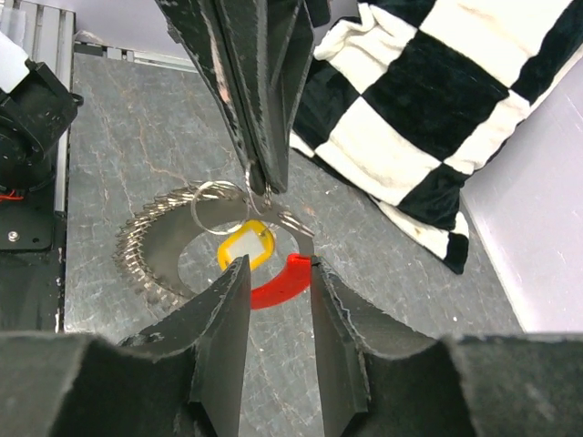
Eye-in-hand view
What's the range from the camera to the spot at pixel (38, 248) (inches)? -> ~16.2 in
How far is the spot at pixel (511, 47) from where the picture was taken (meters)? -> ~0.527 m
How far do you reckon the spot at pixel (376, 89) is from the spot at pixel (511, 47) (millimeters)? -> ~181 mm
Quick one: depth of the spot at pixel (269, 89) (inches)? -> ~5.8 in
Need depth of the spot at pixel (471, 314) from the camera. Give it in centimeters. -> ~65.1 cm
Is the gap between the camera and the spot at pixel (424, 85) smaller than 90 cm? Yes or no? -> yes
